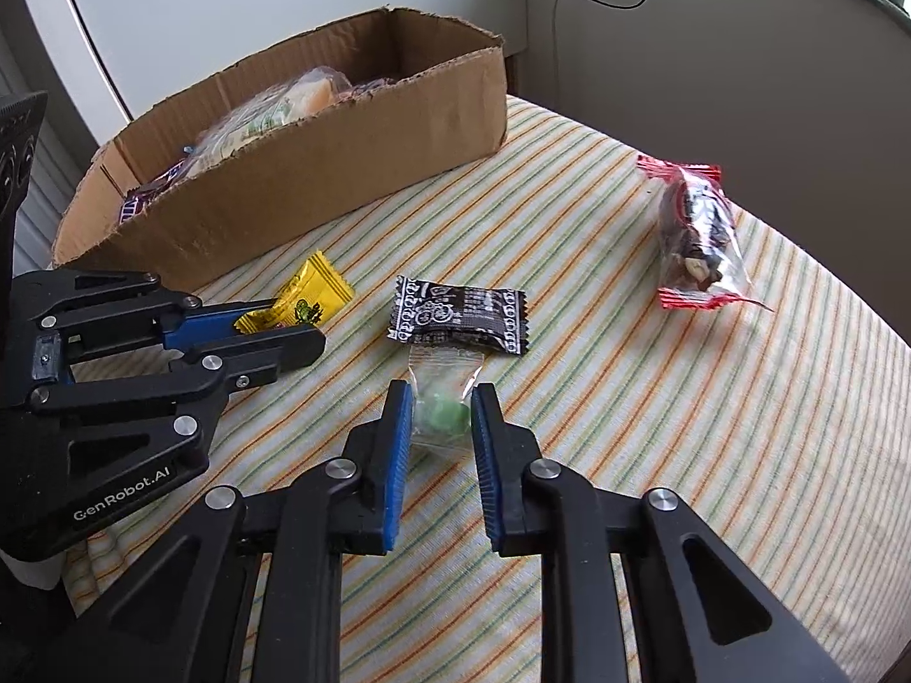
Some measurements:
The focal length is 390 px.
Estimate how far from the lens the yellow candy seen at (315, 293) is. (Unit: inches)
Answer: 6.0 in.
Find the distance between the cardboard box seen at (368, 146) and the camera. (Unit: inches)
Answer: 6.6 in.
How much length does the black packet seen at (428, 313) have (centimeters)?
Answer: 5.1 cm.
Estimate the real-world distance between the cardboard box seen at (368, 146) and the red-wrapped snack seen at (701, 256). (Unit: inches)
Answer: 5.9 in.
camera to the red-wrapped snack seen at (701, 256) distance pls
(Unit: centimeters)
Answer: 12.8 cm.
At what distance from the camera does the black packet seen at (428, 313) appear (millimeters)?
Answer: 146 mm.
